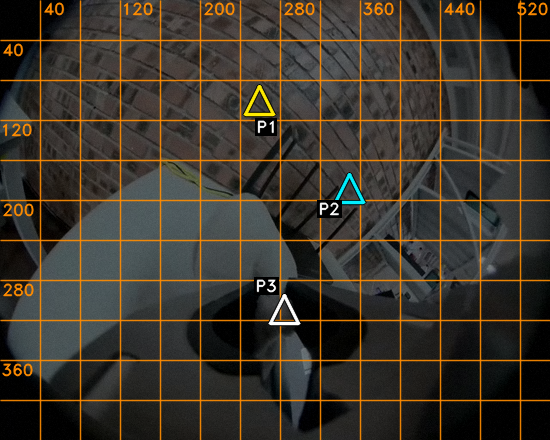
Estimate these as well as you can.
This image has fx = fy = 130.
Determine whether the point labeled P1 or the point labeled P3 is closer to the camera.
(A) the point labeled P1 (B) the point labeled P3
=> B
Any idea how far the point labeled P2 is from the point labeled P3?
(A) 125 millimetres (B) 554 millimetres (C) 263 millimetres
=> B
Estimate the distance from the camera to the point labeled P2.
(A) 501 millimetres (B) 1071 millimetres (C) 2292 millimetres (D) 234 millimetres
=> A
